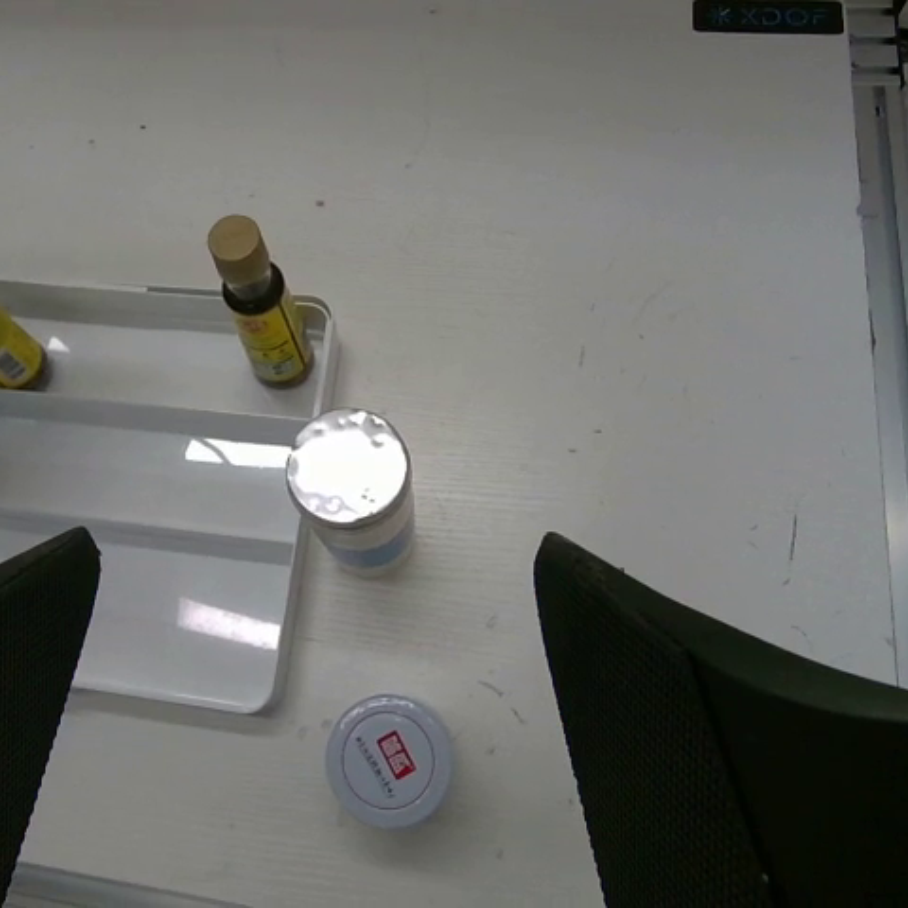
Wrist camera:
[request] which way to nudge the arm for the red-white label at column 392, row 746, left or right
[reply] right
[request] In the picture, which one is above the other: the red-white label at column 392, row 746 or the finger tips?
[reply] the finger tips
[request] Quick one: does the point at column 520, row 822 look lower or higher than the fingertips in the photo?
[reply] lower
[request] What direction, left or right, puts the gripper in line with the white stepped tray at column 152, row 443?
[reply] left
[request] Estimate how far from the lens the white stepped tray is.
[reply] approx. 51.8 cm
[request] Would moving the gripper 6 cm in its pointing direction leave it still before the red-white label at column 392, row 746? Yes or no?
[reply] no
